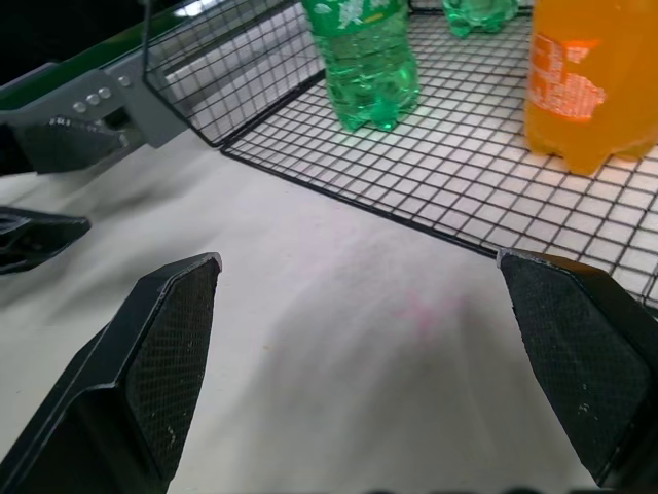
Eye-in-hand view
Of the two, the point at (505, 443) and the point at (563, 78), the one nearest the camera is the point at (505, 443).
distance from the point at (509, 422) to the point at (50, 351) is roughly twenty-two centimetres
Looking through the camera, the point at (509, 422) is about thirteen centimetres away.
